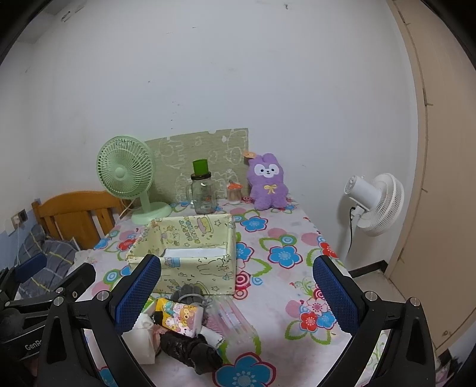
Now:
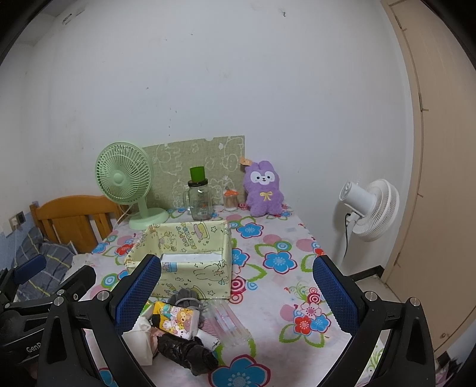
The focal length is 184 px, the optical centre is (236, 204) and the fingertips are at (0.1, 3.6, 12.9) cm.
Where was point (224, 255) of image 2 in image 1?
[228, 250]
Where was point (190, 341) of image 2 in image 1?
[194, 339]
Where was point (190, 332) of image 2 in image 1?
[194, 329]
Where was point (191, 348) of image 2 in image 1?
[195, 346]
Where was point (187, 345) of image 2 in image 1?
[191, 343]
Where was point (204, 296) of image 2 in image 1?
[208, 292]
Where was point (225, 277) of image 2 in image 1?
[230, 272]
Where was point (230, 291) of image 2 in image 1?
[235, 286]
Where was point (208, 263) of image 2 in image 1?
[212, 258]
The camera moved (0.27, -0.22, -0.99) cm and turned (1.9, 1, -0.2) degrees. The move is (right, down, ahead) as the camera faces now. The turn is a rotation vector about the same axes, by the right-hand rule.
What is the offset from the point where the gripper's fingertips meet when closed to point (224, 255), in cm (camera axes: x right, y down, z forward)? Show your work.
In image 1: (228, 250)
Lens distortion: small
Without the rotation = (228, 250) rotated by (-1.9, -1, 0.2) degrees = (225, 257)
Disparity in y = 257 - 255 = 2 px, too small to triangulate
Depth by eye ~ 29.7 cm
Right of the camera ~ -2.0 cm
Down from the camera ~ 8.6 cm
Offset = (right, down, depth) - fingertips = (-2.0, 8.6, 29.7) - (0.1, 3.6, 12.9) = (-2.1, 5.0, 16.8) cm
Between the fingers? no
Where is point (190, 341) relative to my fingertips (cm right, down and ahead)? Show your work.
In image 1: (194, 339)
Lens distortion: too large to triangulate
Depth by eye ~ 20.6 cm
Right of the camera ~ -6.7 cm
Down from the camera ~ 20.1 cm
Offset = (right, down, depth) - fingertips = (-6.7, 20.1, 20.6) - (0.1, 3.6, 12.9) = (-6.8, 16.5, 7.7) cm
Between the fingers? no
